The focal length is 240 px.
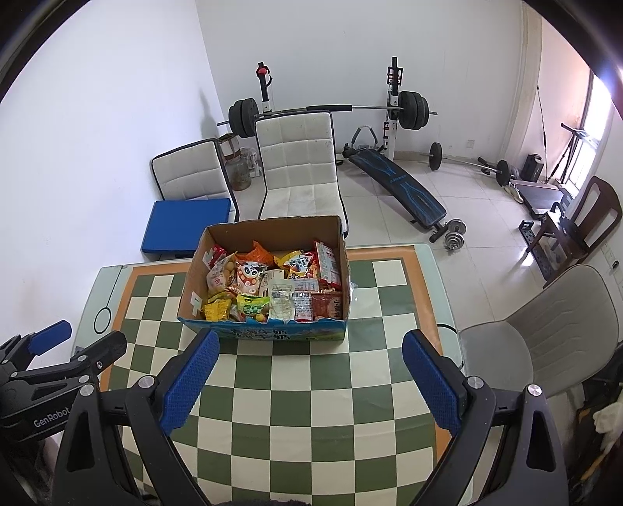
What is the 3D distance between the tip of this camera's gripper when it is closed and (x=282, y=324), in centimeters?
27.5

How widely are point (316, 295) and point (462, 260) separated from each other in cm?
138.0

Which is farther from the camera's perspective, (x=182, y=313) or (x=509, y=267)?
(x=509, y=267)

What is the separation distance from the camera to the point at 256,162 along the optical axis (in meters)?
2.129

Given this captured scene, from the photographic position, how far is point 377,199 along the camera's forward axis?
1808 mm

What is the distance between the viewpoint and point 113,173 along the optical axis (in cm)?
72.3

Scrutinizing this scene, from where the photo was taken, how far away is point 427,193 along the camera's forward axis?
1610 mm

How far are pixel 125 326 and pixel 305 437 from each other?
0.565 metres

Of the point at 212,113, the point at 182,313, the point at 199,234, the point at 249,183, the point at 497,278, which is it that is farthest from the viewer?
the point at 249,183

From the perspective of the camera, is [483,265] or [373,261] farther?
[483,265]

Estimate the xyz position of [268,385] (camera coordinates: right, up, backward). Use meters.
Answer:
(-0.081, -0.243, -0.429)

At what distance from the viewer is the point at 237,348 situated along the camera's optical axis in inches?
18.91

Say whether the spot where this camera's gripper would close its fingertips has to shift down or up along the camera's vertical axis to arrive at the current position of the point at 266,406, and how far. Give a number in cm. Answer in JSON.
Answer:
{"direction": "down", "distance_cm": 24.1}

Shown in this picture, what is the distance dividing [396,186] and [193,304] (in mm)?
1595

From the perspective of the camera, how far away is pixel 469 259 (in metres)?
1.390

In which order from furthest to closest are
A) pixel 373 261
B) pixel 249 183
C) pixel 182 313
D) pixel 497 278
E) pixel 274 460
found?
pixel 249 183 → pixel 497 278 → pixel 373 261 → pixel 182 313 → pixel 274 460

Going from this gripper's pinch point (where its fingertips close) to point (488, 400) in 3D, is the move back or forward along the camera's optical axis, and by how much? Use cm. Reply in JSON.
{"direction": "back", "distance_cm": 7.2}

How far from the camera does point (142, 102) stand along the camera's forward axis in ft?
2.598

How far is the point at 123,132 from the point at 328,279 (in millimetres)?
1120

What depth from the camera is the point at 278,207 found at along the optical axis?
1.196m

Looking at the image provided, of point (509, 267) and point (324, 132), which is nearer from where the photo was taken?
point (324, 132)

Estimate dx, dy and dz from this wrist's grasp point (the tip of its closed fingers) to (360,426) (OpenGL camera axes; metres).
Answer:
(0.094, -0.266, -0.234)

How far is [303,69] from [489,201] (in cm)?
202.1

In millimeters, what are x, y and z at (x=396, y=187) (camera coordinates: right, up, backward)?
(636, 558, -1618)

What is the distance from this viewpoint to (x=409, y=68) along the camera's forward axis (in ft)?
4.549

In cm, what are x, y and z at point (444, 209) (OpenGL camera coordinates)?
(100.6, 40.3, -154.8)

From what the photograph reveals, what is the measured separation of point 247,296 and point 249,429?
0.914 ft
